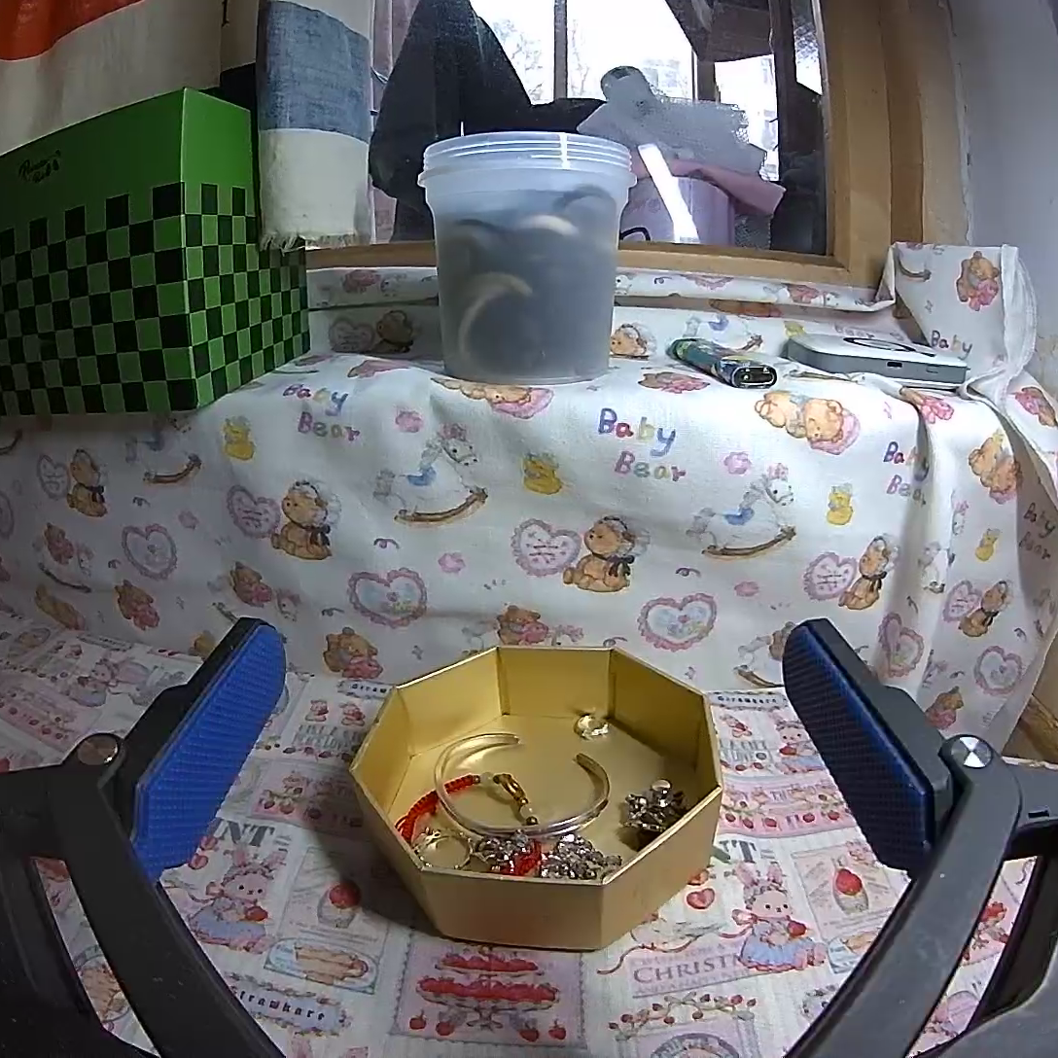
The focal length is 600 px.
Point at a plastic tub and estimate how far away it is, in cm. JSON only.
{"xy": [527, 208], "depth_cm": 22.4}
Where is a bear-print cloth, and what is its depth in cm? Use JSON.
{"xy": [290, 898], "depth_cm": 14.4}
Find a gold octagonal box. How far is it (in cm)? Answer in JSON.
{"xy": [533, 695], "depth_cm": 24.4}
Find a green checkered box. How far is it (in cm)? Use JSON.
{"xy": [111, 278], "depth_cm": 19.3}
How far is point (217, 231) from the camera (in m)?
0.21
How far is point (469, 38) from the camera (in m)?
0.48
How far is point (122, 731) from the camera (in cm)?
20.4
